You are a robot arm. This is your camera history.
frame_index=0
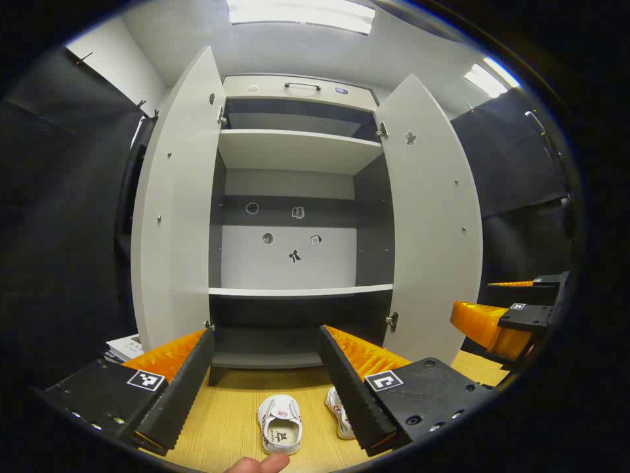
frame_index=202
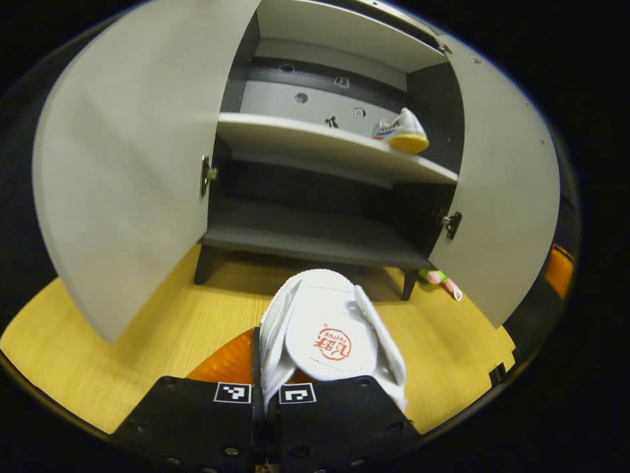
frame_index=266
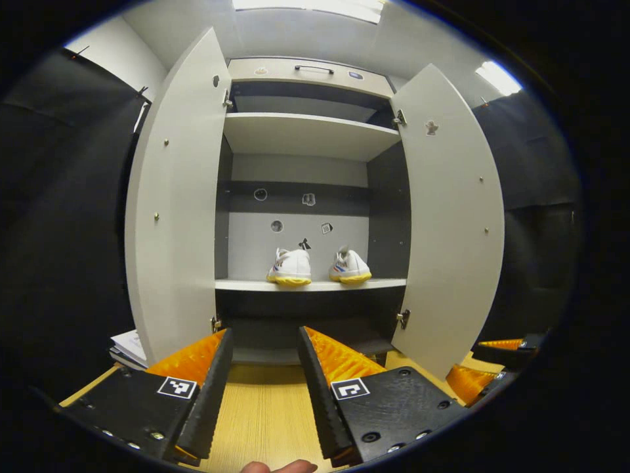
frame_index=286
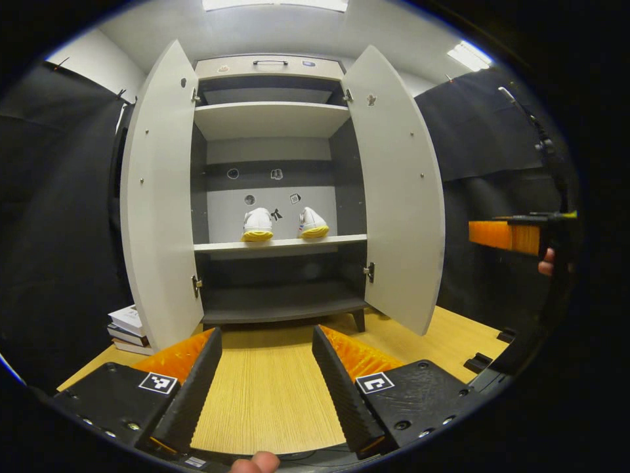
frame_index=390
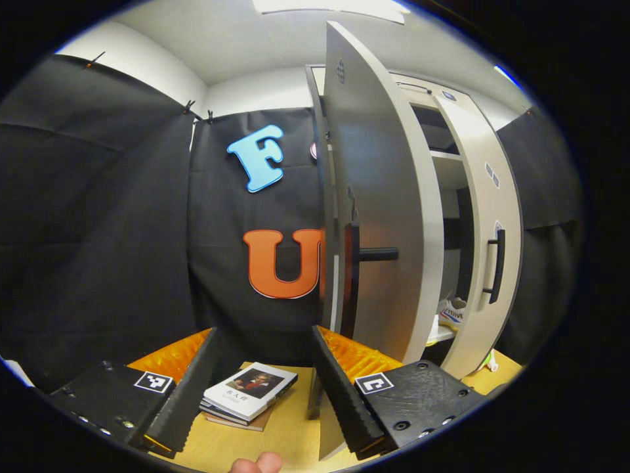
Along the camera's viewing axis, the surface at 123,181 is 15.8 inches out.
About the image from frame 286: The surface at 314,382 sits 13.8 inches from the camera.
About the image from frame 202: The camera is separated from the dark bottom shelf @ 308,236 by 14.6 inches.
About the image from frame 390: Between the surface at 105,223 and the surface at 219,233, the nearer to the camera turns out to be the surface at 105,223.
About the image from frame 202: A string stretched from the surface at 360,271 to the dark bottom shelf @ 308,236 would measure 8.7 inches.
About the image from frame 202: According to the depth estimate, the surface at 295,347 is 3.8 inches from the camera.
